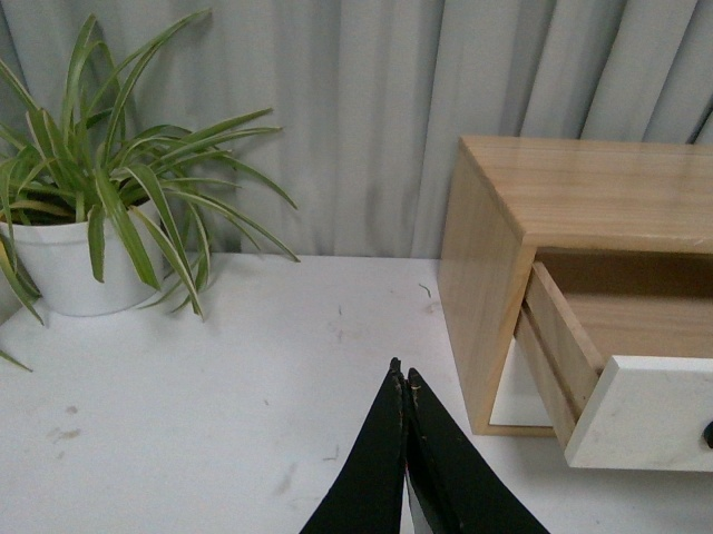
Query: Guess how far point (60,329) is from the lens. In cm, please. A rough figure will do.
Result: Looks like 51 cm.
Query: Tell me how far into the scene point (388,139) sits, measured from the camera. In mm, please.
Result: It's roughly 577 mm from the lens.
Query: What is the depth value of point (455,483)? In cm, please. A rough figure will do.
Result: Point (455,483) sits about 7 cm away.
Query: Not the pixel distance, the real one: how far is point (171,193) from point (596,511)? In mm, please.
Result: Roughly 515 mm in a straight line.
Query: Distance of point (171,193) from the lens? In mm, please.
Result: I'd estimate 506 mm.
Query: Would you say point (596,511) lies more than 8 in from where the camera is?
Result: yes
